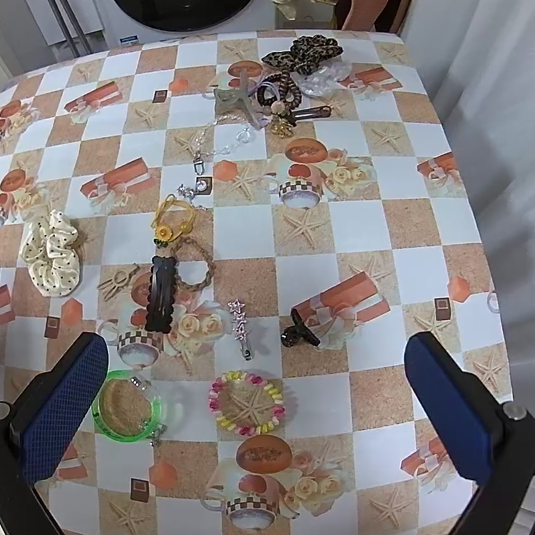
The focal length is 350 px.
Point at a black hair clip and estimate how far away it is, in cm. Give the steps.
Location: (160, 300)
Opposite edges: (157, 331), (165, 257)
Apparent span = sqrt((165 - 157)^2 + (331 - 257)^2) = 74 px
Physical span ≈ 7.9 cm
Depth = focal length * physical span / apparent span = 350 * 7.9 / 74 = 37.4 cm
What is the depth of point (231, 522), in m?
0.260
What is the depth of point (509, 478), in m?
0.043
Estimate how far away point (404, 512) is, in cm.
25.3
